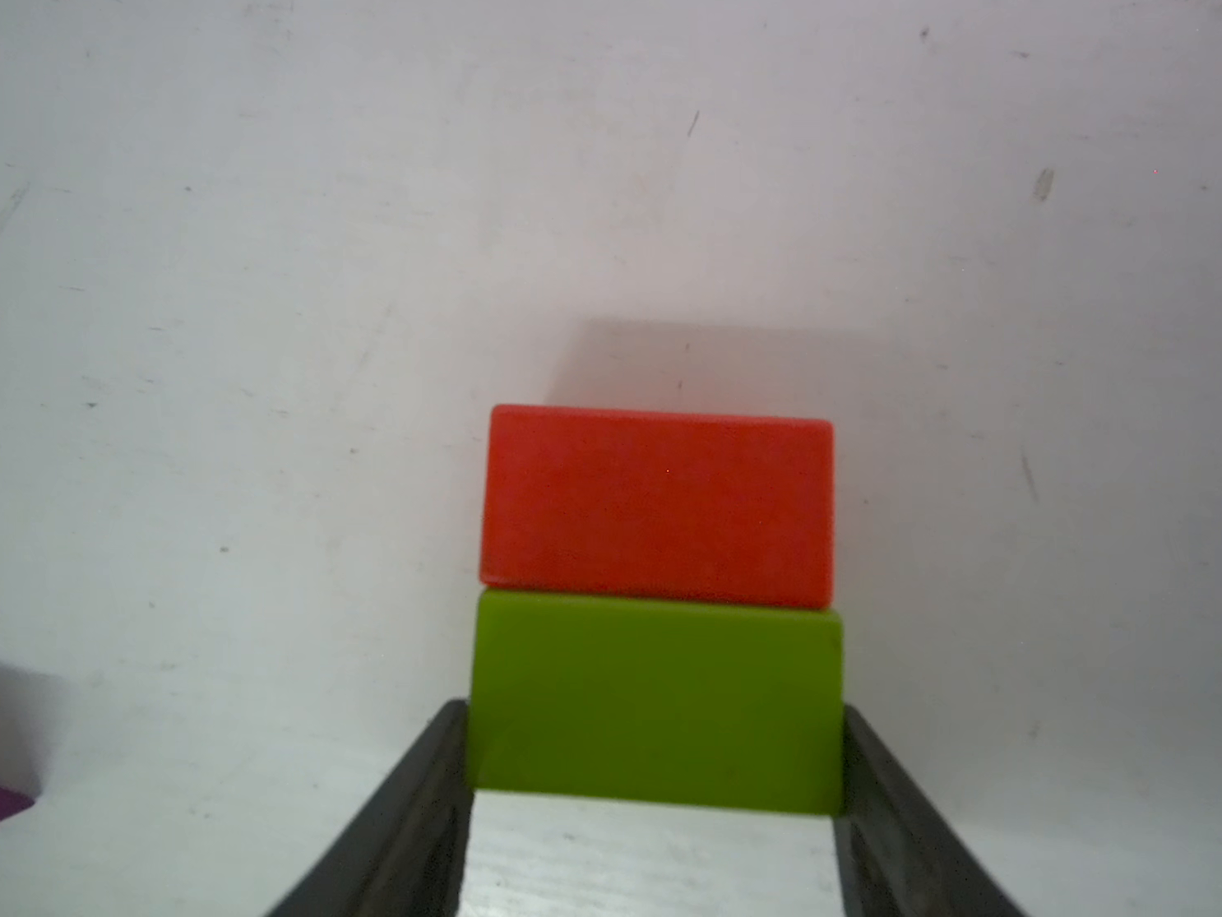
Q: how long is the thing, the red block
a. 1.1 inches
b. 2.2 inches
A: b
